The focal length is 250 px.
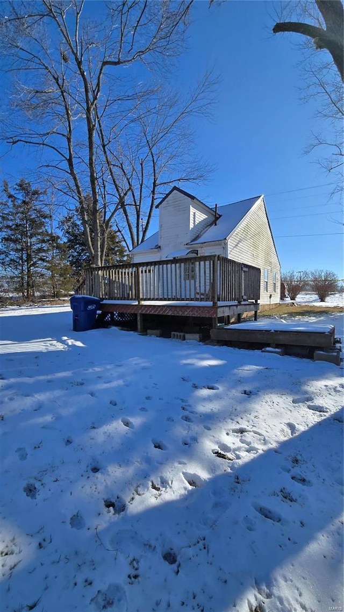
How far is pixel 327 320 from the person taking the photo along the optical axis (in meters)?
9.43

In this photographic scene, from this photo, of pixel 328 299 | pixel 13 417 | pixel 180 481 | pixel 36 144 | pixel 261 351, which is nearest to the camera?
pixel 180 481

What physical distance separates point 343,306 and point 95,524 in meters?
19.4

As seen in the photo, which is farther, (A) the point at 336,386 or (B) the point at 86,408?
(A) the point at 336,386

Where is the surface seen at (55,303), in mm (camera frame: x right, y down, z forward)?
(-7963, -201, 17281)

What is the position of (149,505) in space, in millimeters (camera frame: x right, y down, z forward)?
(-138, 1204, 1529)

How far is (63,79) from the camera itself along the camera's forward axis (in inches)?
452

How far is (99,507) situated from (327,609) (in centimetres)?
118

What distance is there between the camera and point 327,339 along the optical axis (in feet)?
13.6

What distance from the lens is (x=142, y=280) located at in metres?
7.09

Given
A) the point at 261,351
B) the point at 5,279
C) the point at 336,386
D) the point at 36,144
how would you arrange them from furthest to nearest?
the point at 5,279
the point at 36,144
the point at 261,351
the point at 336,386

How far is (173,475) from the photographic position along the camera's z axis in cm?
177

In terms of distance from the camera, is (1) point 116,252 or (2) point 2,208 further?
(1) point 116,252

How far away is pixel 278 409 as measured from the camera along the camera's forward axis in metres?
2.66

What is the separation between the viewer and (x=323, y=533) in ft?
4.60

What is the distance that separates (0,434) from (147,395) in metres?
1.38

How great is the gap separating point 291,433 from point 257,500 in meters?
0.88

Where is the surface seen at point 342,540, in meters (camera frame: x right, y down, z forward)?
(0.92, 1.26, 1.36)

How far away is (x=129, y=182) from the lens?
1775 cm

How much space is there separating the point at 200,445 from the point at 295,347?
323cm

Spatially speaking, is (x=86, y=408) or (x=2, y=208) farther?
(x=2, y=208)

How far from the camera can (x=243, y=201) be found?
15219 millimetres

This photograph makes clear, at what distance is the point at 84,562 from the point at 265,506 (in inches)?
41.3
